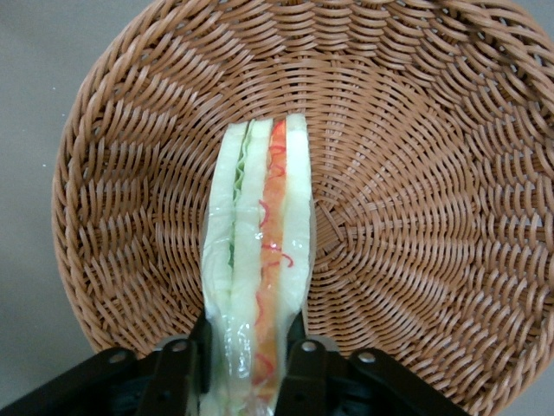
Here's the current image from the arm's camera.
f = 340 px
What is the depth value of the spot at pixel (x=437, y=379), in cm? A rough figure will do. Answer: 22 centimeters
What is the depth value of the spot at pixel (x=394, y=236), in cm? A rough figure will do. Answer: 22 centimeters
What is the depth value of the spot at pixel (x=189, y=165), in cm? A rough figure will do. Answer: 22 centimeters
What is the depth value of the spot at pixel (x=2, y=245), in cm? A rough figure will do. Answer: 25 centimeters
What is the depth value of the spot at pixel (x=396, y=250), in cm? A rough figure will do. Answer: 22 centimeters
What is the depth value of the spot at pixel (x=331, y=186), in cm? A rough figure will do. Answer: 22 centimeters
